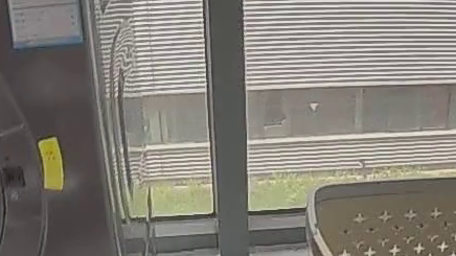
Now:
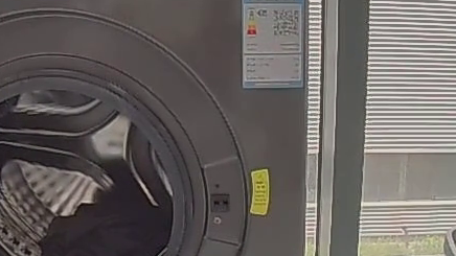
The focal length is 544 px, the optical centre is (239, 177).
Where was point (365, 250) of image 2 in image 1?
[266, 199]
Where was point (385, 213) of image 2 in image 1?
[284, 160]
